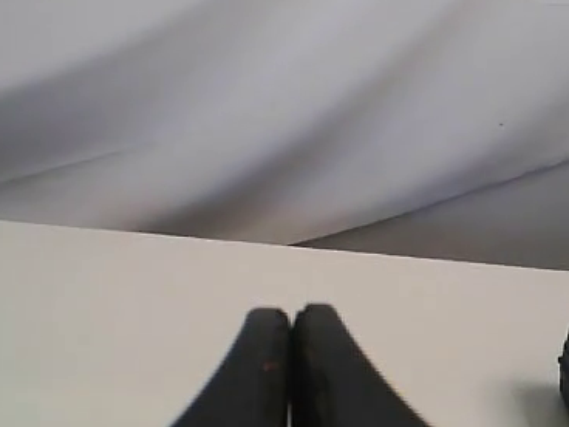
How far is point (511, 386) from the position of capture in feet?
1.71

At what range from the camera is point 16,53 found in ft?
3.03

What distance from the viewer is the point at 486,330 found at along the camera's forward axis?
589 mm

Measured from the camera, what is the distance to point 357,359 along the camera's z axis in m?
0.10

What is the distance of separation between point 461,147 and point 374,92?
123 mm

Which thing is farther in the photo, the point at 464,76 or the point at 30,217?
the point at 30,217

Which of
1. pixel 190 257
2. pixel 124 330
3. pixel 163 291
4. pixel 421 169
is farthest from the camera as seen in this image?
pixel 421 169

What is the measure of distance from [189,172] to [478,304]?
44.7cm

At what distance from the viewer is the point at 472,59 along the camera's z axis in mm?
860

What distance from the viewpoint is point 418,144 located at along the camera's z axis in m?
0.90

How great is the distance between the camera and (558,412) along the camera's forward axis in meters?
0.49

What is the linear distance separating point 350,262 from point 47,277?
26.4 centimetres

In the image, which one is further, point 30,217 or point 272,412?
point 30,217

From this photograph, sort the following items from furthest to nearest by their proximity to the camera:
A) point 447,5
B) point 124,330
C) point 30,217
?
point 30,217, point 447,5, point 124,330

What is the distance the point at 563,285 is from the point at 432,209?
0.949 feet

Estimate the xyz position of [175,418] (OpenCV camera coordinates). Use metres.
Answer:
(-0.067, 0.126, 0.476)

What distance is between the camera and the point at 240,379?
3.61 inches

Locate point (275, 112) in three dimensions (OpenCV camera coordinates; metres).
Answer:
(-0.010, -0.121, 0.906)

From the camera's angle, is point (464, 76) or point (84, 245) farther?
point (464, 76)

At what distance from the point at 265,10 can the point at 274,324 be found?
31.45 inches

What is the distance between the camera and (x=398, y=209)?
3.095ft

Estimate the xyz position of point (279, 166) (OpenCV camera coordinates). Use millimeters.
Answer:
(-7, -58, 937)

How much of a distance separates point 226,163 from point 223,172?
1.3 centimetres
